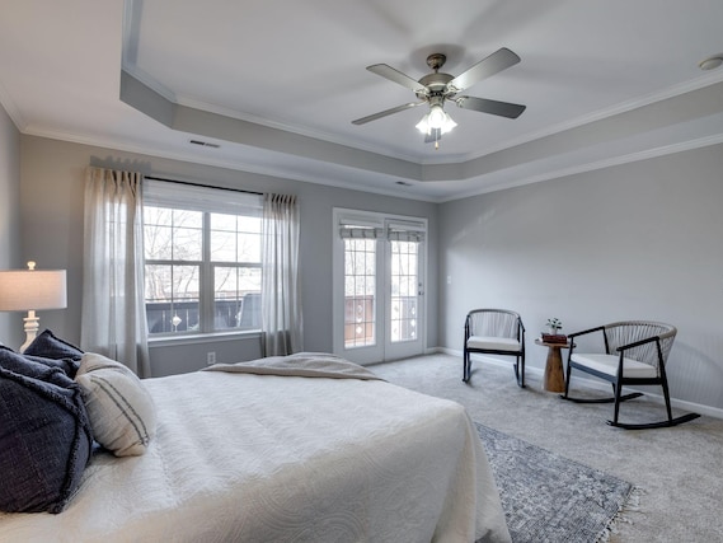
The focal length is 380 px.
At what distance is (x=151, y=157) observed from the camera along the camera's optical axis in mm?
3746

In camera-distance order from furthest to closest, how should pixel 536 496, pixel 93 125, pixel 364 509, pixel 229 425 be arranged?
pixel 93 125
pixel 536 496
pixel 229 425
pixel 364 509

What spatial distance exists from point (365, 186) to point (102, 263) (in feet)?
10.2

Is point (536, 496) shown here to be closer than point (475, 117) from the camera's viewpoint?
Yes

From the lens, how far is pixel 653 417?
10.8ft

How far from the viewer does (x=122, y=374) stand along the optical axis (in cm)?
153

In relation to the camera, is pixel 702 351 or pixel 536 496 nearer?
pixel 536 496

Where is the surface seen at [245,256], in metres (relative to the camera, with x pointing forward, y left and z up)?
(4.31, 1.31, 0.17)

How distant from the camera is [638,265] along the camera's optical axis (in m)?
3.86

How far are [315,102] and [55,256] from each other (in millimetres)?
2644

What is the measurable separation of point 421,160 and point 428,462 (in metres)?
4.05

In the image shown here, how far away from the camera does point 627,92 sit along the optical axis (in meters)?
3.08

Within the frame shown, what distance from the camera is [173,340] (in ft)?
12.5

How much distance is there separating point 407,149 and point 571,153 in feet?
5.74

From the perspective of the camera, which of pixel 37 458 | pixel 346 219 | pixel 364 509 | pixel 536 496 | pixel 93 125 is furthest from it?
pixel 346 219

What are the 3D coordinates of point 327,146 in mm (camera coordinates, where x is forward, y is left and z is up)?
(4093, 368, 1343)

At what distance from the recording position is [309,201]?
15.5 feet

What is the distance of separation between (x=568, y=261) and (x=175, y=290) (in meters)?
4.37

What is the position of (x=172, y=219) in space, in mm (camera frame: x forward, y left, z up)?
(3888, 1929, 532)

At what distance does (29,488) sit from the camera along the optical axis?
100cm

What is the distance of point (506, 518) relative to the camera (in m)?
1.97

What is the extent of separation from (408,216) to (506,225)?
4.59ft

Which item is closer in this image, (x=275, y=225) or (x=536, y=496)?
(x=536, y=496)
